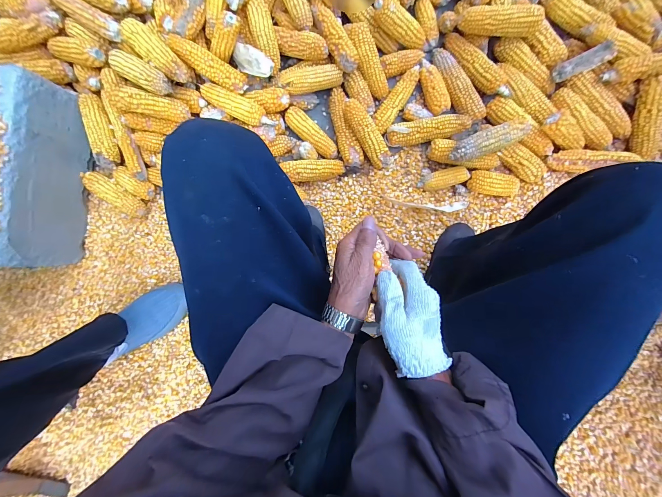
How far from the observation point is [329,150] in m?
0.66

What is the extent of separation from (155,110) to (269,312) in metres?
0.56

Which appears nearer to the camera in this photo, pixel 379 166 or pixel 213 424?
pixel 213 424

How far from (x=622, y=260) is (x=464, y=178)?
16.91 inches

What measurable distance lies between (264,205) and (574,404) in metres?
0.34

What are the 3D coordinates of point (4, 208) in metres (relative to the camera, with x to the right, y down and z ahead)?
(-0.628, -0.078, 0.546)

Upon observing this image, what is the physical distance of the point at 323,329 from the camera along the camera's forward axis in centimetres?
28.1

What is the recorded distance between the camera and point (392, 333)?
288 millimetres

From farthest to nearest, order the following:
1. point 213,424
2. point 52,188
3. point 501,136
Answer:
point 52,188 → point 501,136 → point 213,424

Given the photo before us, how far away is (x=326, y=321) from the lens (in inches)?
11.45

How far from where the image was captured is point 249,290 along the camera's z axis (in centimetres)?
27.6

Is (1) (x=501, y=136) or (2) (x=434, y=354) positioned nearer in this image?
(2) (x=434, y=354)

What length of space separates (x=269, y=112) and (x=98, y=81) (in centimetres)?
40.2

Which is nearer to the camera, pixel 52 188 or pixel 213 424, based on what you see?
pixel 213 424

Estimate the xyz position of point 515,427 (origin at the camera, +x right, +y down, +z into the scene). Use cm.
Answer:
(16.6, 16.1, 25.5)

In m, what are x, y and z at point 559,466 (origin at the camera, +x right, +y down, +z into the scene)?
(0.521, 0.498, 0.648)

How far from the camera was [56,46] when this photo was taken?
644 mm

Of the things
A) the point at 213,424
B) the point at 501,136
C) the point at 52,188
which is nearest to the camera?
the point at 213,424

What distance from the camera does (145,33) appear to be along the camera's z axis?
0.58 meters

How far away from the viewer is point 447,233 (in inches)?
25.22

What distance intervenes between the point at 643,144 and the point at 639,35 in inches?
8.47

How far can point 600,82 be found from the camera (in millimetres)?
594

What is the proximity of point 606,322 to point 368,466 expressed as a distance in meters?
0.24
